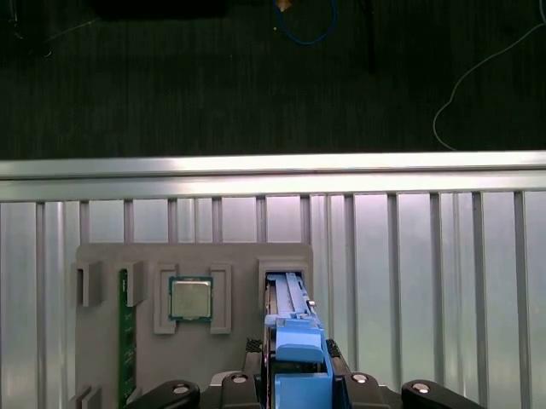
1. Give your best guess for how wide the processor chip at x=190, y=293 is. Reply in plain English.
Roughly 34 millimeters.
2. What distance is the processor chip at x=190, y=293 from the camera at? Reply in plain English.
It's about 281 millimeters away.
